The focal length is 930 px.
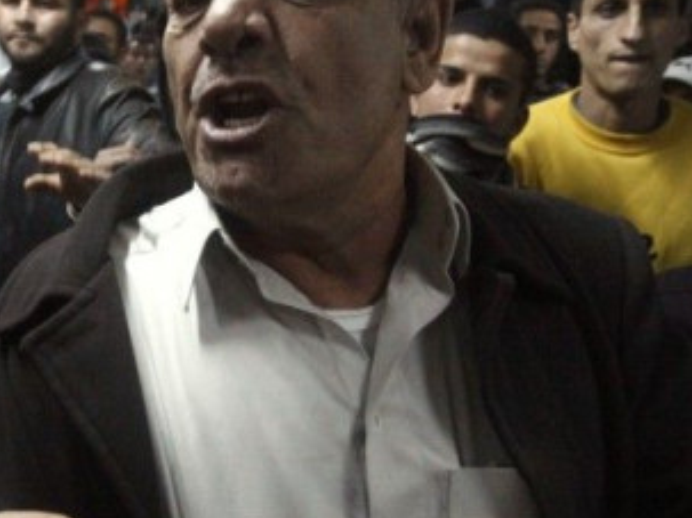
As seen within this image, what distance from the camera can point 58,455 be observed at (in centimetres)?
106

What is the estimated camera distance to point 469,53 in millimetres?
2542

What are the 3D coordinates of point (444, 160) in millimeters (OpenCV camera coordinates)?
(215, -213, 2087)

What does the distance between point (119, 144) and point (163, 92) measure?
1.16 m

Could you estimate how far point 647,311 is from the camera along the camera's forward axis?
1.23 metres

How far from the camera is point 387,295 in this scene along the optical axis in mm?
1192

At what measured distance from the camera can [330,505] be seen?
1.09 m

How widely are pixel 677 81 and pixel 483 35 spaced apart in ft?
2.51

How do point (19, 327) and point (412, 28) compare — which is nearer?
point (19, 327)

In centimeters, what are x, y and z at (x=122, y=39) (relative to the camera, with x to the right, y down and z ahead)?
(-214, -207, 899)

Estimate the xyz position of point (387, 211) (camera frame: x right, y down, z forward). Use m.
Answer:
(0.06, -0.06, 1.30)

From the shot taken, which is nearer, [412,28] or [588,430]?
[588,430]

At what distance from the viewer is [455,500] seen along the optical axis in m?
1.08

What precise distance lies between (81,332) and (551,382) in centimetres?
57

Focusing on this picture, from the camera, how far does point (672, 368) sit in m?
1.21

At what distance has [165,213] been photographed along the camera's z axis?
1270 millimetres

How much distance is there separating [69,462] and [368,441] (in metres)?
0.35

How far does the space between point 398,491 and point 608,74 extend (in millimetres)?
1798

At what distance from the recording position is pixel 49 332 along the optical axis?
1087 mm

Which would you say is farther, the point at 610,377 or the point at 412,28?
the point at 412,28

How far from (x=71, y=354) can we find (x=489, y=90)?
173 cm
